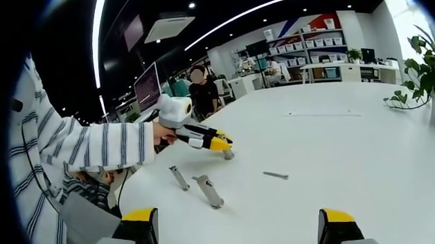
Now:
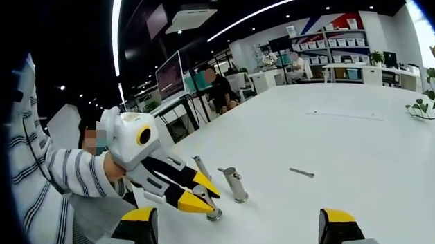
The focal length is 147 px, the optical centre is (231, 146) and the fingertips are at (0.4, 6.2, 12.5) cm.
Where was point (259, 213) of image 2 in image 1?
[236, 218]
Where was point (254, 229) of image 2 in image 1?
[231, 233]
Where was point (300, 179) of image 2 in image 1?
[274, 181]
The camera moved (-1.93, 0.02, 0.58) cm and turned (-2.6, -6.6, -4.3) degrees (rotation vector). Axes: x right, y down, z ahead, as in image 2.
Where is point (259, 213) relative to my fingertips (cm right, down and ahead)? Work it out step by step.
In image 1: (236, 218)
Lens distortion: too large to triangulate
Depth ≈ 20.5 cm
Right of the camera ≈ 4.3 cm
Down from the camera ≈ 10.3 cm
From the fingertips = (right, down, depth) - fingertips = (4.3, 10.3, 20.5) - (0.4, 6.2, 12.5) = (3.9, 4.1, 8.0) cm
Between the fingers? no
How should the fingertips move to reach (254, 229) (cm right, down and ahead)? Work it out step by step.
In image 1: (231, 233)
Lens distortion: too large to triangulate
Depth ≈ 18.3 cm
Right of the camera ≈ 3.3 cm
Down from the camera ≈ 11.9 cm
From the fingertips = (right, down, depth) - fingertips = (3.3, 11.9, 18.3) - (0.4, 6.2, 12.5) = (2.9, 5.7, 5.8) cm
Between the fingers? no
